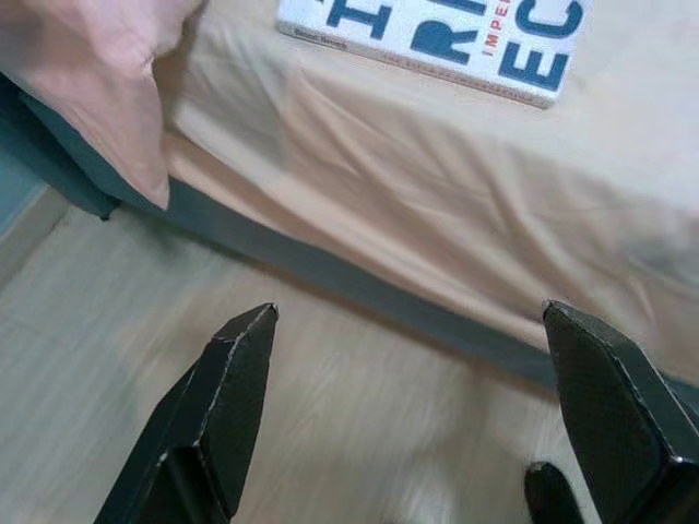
Q1. What's the camera's distance to the book at (437, 33), in millimeters?
A1. 297

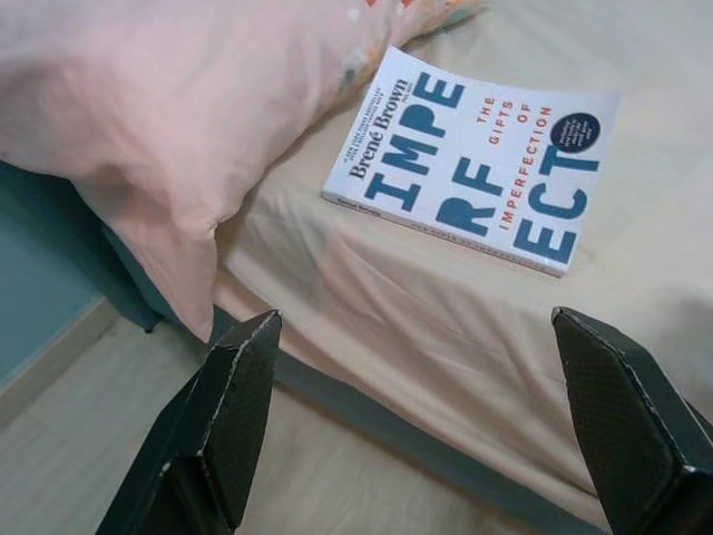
Q2. What's the camera's distance to the spot at (484, 89), in millimeters?
A2. 376

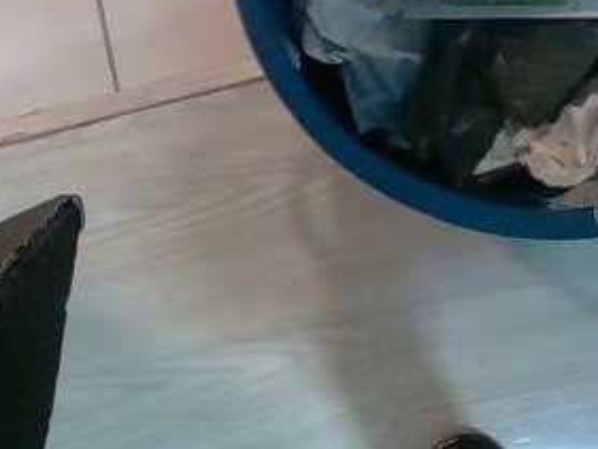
Q3. What's the camera's distance to the spot at (445, 9), in millimeters?
A3. 480

